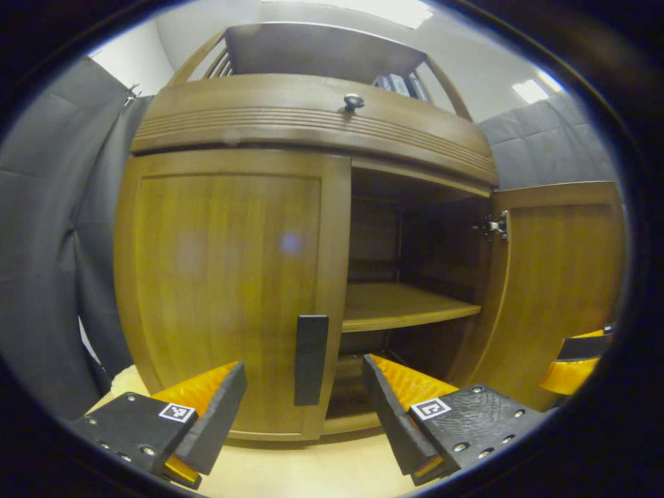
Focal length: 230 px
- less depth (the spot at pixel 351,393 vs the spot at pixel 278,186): spot at pixel 278,186
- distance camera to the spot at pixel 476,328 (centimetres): 34.0
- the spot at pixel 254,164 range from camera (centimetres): 22.3
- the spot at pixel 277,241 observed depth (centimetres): 23.5
